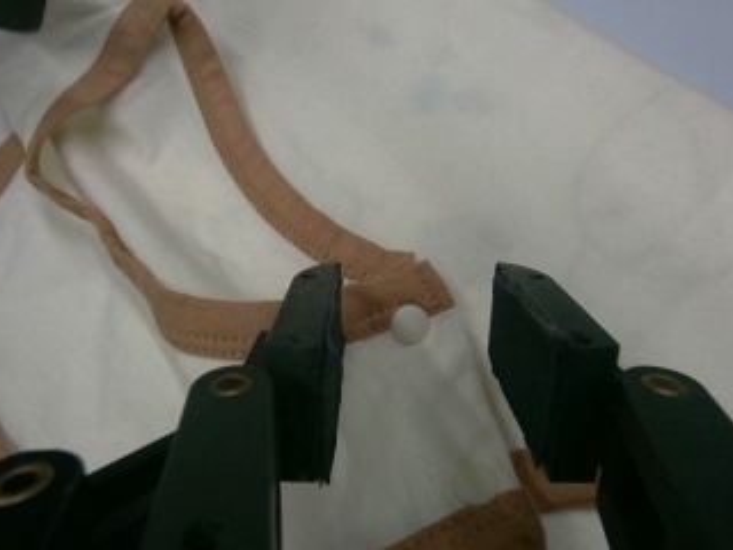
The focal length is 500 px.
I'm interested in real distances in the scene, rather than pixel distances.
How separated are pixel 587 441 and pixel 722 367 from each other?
6.4 centimetres

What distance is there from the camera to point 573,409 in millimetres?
71

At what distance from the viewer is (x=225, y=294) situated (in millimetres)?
135

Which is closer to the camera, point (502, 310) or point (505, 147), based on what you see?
point (502, 310)

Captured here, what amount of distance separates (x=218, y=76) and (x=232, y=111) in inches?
0.65

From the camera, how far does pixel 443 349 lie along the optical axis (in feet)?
0.399

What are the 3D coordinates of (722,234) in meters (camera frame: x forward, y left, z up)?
(0.125, -0.091, 0.010)

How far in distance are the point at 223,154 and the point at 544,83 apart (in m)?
0.101

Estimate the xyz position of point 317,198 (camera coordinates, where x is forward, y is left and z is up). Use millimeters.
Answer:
(144, 14, 22)

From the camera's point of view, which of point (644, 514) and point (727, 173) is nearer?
point (644, 514)

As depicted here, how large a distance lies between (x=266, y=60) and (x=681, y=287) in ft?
0.473

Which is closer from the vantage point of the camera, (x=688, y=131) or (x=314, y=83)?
(x=688, y=131)

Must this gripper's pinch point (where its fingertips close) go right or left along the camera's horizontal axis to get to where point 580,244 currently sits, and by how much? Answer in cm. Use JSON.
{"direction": "right", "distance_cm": 4.5}

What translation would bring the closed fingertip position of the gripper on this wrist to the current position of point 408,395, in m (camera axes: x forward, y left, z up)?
(0.006, 0.001, -0.022)

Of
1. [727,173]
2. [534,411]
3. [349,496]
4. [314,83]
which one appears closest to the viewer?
[534,411]

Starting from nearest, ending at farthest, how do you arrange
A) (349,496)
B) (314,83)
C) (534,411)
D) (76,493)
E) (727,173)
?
(76,493) → (534,411) → (349,496) → (727,173) → (314,83)

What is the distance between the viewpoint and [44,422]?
0.417ft

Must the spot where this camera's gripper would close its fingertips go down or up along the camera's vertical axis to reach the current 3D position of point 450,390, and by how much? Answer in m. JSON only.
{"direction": "down", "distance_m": 0.021}

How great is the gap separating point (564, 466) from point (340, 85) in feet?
0.430

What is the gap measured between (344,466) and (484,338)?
0.045 metres

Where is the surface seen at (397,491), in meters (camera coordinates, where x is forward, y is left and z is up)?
(0.110, -0.007, -0.048)

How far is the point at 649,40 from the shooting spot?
15.4cm

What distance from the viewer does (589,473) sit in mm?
73

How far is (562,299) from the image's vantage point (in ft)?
0.271

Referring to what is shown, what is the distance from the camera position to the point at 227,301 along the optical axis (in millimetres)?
130

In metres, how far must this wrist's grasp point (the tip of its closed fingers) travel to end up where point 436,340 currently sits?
0.016

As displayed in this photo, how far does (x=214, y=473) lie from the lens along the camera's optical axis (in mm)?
53
